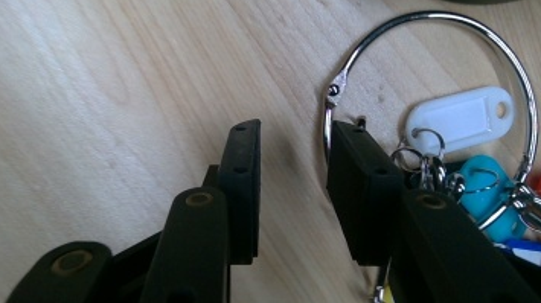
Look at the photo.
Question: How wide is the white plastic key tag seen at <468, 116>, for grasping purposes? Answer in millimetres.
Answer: 21

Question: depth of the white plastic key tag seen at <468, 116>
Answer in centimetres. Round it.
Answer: 13

